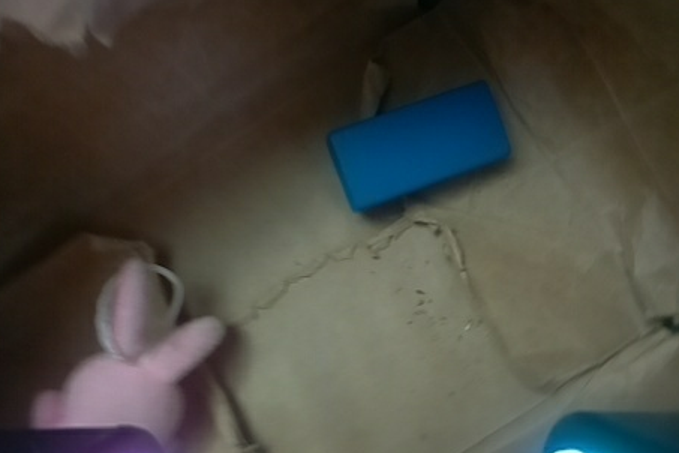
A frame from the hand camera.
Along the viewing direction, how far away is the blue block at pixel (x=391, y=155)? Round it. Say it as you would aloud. Eighteen centimetres.
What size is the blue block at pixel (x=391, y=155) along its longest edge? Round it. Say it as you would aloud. Six centimetres.
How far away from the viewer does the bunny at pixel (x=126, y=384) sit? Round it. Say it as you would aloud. Sixteen centimetres.
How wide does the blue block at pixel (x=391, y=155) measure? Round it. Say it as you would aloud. Three centimetres.
